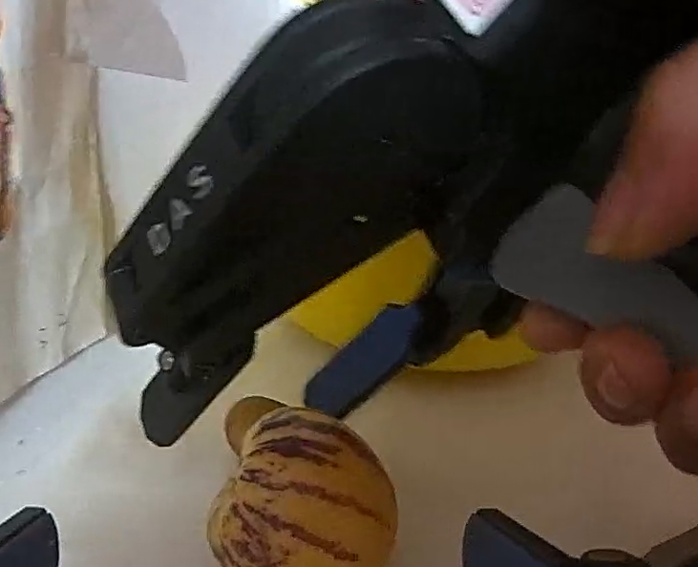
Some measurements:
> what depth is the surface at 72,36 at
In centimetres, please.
22.9 centimetres
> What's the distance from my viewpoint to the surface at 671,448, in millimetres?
117 millimetres
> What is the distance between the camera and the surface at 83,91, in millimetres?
244 millimetres
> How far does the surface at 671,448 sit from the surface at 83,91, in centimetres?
22.5 centimetres
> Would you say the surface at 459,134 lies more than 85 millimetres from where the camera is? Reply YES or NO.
YES
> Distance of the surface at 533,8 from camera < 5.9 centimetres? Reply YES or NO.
NO
